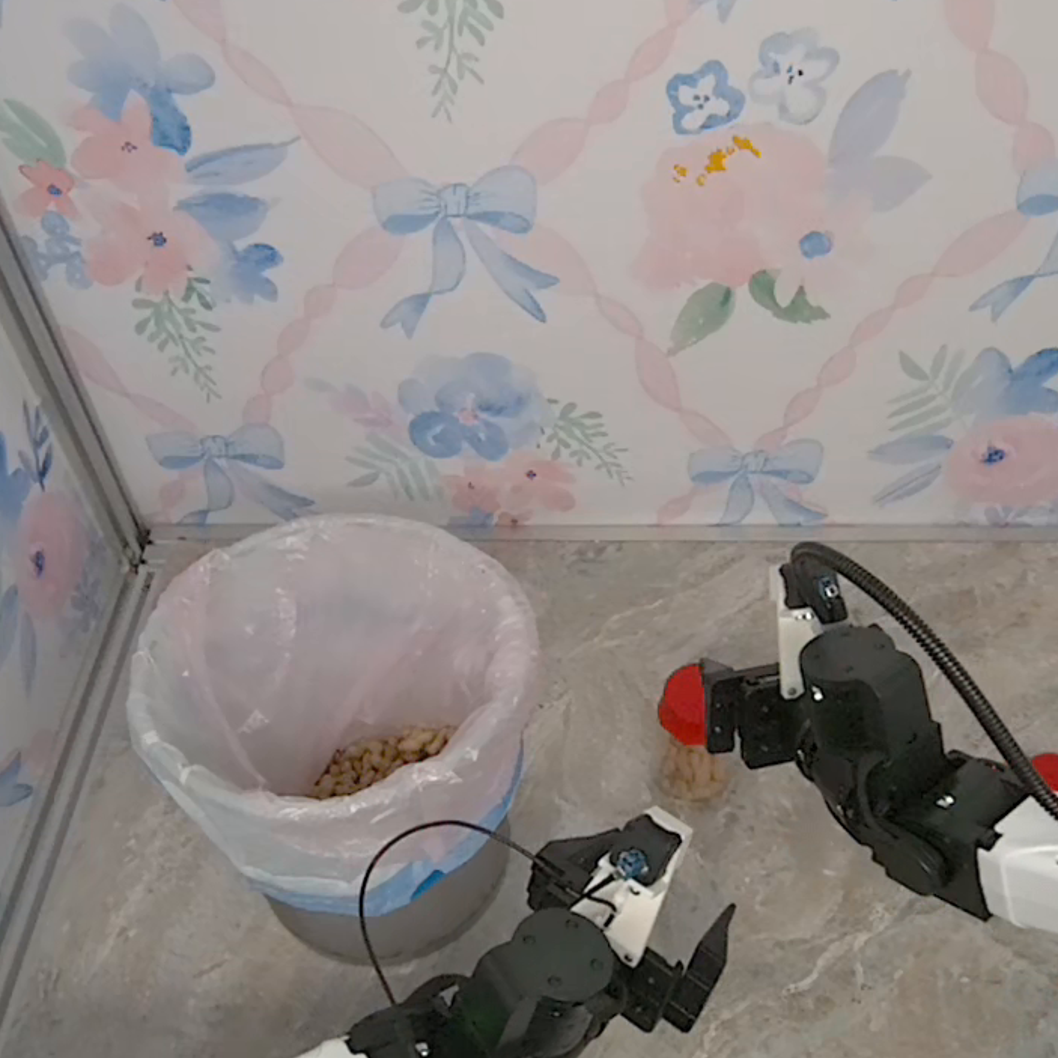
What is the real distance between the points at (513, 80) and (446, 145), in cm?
7.7
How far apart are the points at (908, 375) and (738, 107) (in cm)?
32.4
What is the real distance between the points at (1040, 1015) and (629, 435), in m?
0.668
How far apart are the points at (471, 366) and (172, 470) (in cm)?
35.5
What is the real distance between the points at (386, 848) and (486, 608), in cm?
21.8
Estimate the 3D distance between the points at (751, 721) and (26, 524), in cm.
73.6
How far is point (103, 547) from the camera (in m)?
1.241
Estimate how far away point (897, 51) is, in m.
0.882
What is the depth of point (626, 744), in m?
1.066
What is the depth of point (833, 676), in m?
0.646
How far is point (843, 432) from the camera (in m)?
1.173
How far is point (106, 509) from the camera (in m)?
1.204
